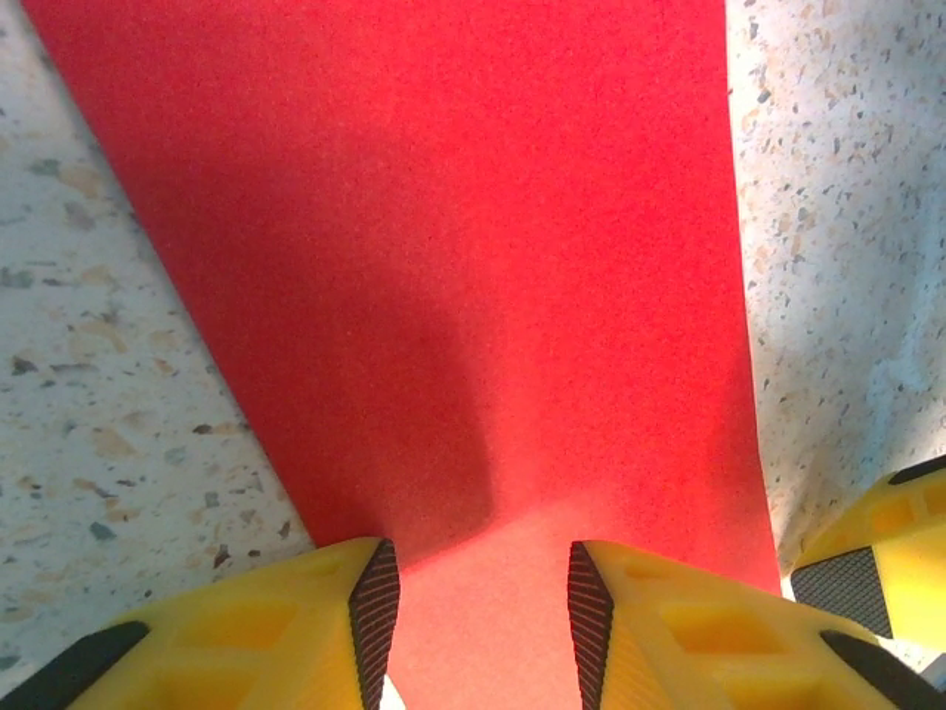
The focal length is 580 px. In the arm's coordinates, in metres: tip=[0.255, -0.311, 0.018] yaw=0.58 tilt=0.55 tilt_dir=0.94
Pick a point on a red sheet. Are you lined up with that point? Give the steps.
Red sheet: pixel (438, 222)
Where the gripper would land: (458, 540)
Offset right in the image: about -0.003 m
Offset up in the image: about 0.054 m
Image right, in the arm's axes = (cos(yaw), sin(yaw)) = (cos(0.58), sin(0.58)) = (0.836, 0.548)
Image up, in the arm's axes = (-sin(yaw), cos(yaw)) = (-0.548, 0.836)
Move = offset right * image right + offset up * image up = -0.003 * (0.836, 0.548) + 0.054 * (-0.548, 0.836) = (-0.032, 0.043) m
Goal = tip + move = (0.255, -0.311) + (-0.032, 0.043) = (0.223, -0.268) m
Length of the move = sqrt((-0.032)^2 + 0.043^2) = 0.054 m
Lined up (within 0.02 m)? 0.054 >= 0.02, so no
